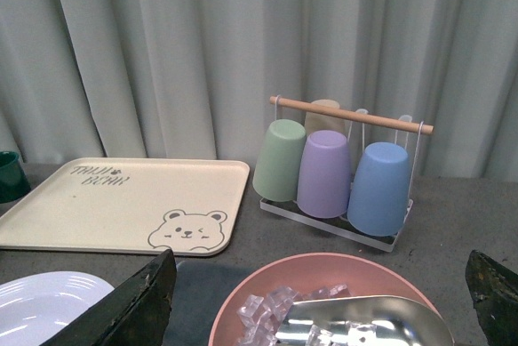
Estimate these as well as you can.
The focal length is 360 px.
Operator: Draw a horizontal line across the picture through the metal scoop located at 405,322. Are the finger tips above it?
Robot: yes
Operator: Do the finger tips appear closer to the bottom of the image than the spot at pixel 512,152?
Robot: yes
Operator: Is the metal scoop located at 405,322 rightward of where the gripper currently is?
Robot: yes
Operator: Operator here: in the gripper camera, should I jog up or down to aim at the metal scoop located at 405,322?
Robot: down
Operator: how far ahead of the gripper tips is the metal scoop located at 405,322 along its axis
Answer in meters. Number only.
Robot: 0.121
